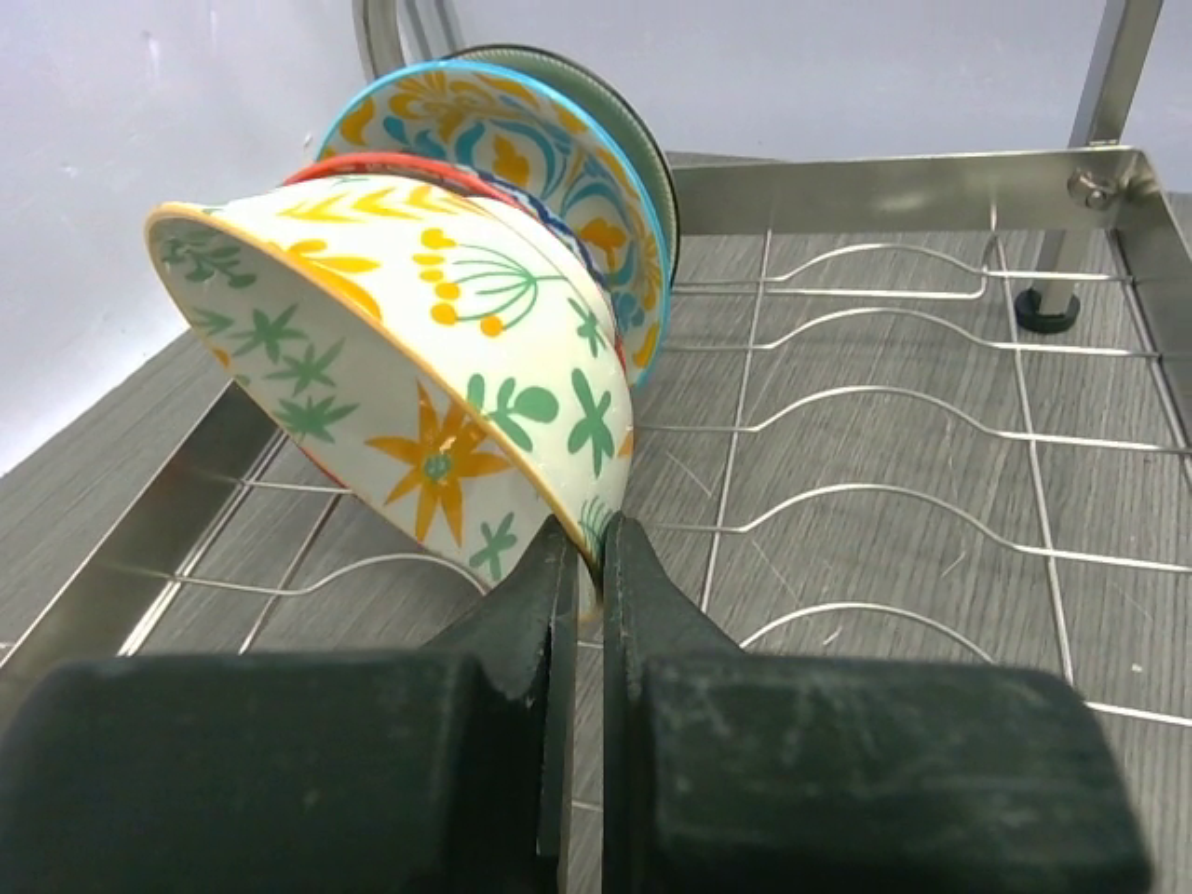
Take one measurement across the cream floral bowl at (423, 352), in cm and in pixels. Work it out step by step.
Actual size ≈ 8.1 cm
Edge pixels: (266, 195), (602, 530)
Size in the image = sqrt((602 - 266)^2 + (530 - 195)^2) = 474 px
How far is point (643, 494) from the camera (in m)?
0.272
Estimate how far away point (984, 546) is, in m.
0.233
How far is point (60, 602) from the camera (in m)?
0.194
